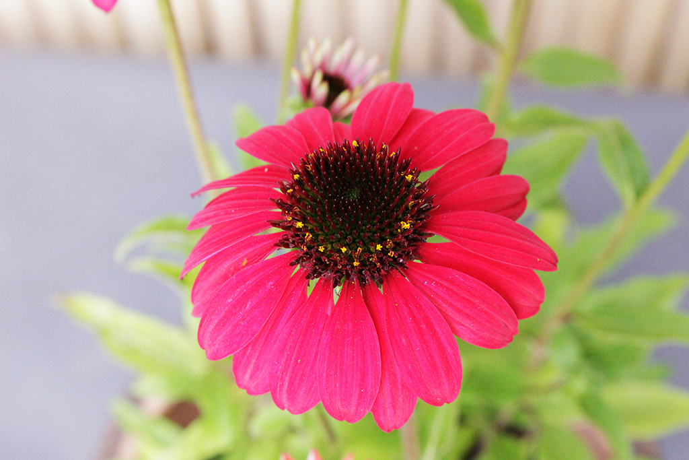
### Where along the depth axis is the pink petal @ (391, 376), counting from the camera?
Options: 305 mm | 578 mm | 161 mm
161 mm

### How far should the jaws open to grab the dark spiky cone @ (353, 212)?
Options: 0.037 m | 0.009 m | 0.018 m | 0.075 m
0.037 m

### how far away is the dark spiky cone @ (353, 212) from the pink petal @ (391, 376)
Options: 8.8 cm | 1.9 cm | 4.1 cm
4.1 cm

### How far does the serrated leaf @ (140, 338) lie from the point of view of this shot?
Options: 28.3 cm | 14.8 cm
28.3 cm

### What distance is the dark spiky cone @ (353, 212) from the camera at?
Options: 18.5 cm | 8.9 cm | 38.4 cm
18.5 cm

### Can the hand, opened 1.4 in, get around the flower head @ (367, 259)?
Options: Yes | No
No

